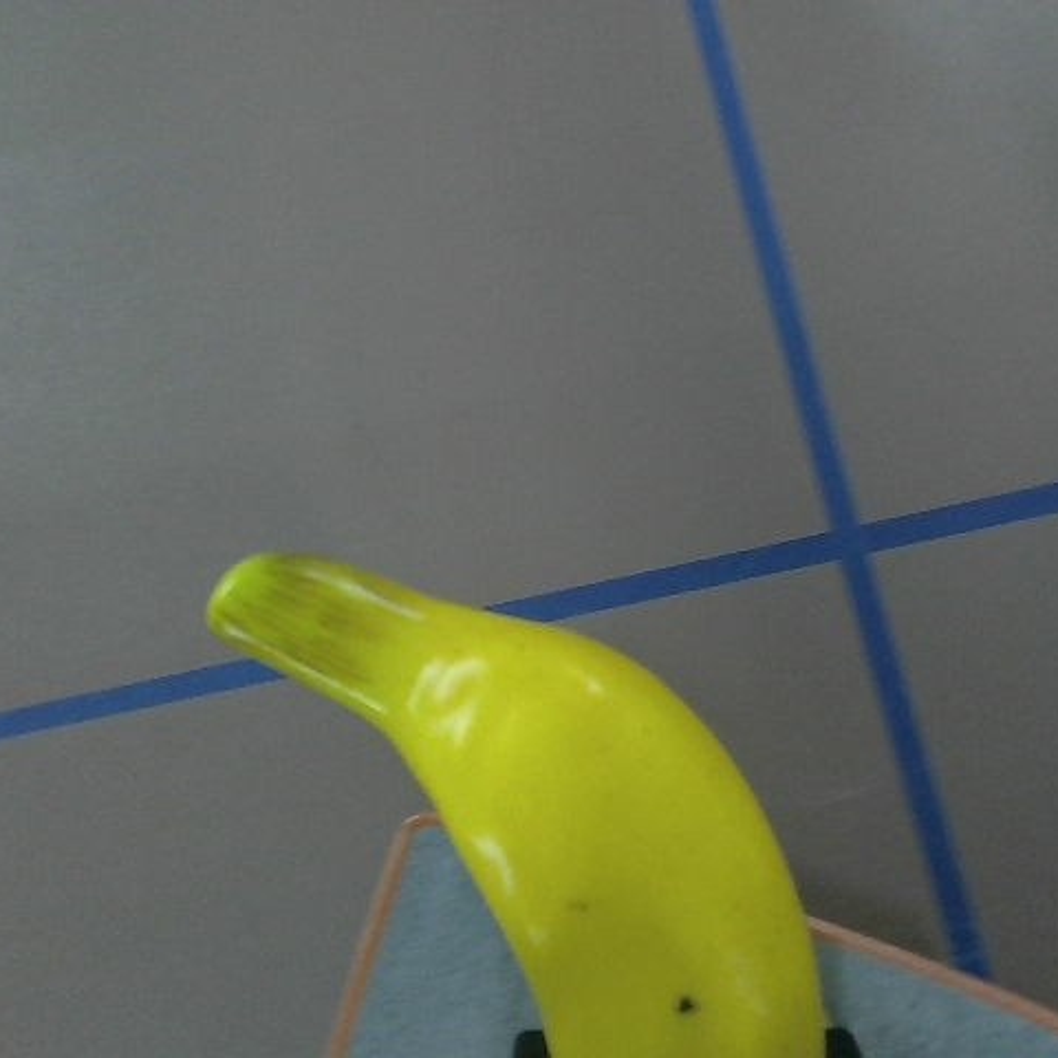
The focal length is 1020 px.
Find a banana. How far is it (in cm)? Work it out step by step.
Location: (616, 843)
Endpoints: (466, 861), (672, 696)
Span in the image = sqrt((672 - 466)^2 + (861 - 696)^2) = 264 px
True span ≈ 3.7 cm
Distance = focal length * true span / span in the image = 1020 * 3.7 / 264 = 14.3 cm
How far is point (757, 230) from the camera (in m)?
0.358
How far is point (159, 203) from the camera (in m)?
0.426
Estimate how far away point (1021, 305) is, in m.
0.332
